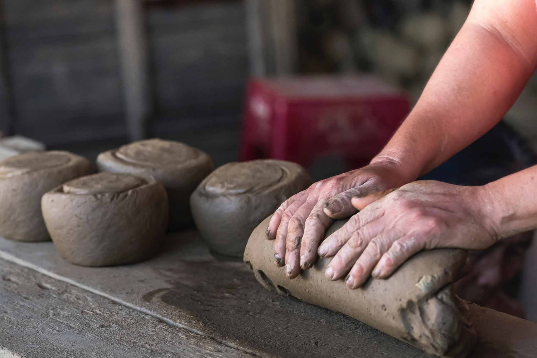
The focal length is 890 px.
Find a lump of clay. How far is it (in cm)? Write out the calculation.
Pixel: (107, 218)
Endpoints: (44, 221), (167, 215)
Size in the image = √((167 - 44)² + (221 - 215)²) = 123 px
Real size ≈ 14.5 cm
Depth = focal length × real size / size in the image = 890 × 14.5 / 123 = 104.9 cm
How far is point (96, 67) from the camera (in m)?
2.36
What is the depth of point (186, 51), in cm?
242.3
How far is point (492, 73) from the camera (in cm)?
105.0
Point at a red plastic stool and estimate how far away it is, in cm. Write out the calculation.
Pixel: (319, 119)
Endpoints: (243, 124), (408, 111)
Size in the image = √((408 - 243)² + (124 - 111)²) = 166 px
Real size ≈ 35.0 cm
Depth = focal length × real size / size in the image = 890 × 35.0 / 166 = 187.7 cm
